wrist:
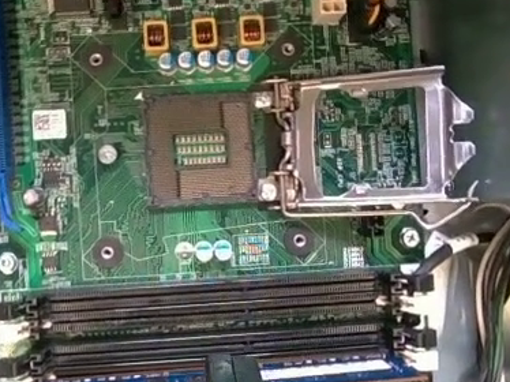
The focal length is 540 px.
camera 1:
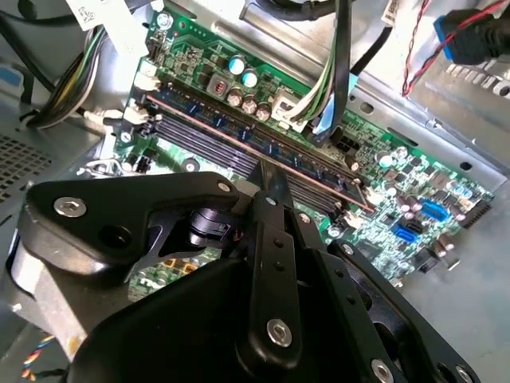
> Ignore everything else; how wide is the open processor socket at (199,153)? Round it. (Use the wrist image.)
4 cm.
